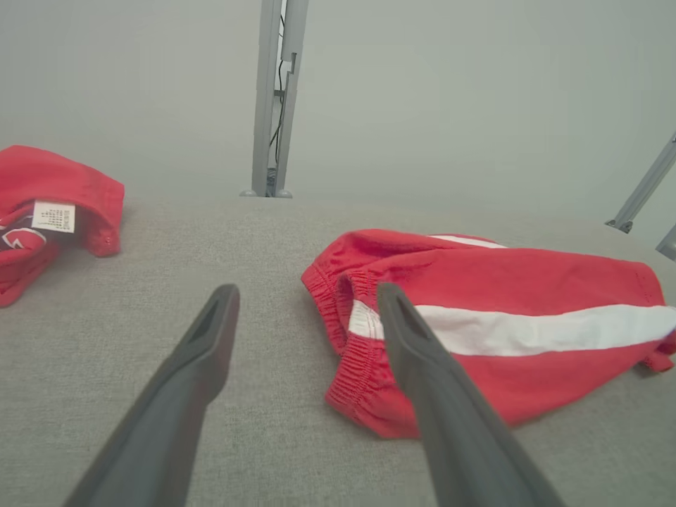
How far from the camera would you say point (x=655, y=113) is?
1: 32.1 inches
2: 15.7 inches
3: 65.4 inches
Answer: 1
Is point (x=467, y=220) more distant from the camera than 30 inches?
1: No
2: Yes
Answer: 1
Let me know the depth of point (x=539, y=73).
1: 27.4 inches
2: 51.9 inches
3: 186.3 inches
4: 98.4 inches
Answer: 1
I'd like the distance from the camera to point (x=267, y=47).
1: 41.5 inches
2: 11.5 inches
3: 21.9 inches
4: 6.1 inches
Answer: 3
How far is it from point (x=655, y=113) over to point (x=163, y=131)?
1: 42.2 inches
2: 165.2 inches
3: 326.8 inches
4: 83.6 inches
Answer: 1
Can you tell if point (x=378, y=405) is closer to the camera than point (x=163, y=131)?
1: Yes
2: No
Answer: 1
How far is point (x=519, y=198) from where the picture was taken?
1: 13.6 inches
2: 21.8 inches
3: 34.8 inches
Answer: 3
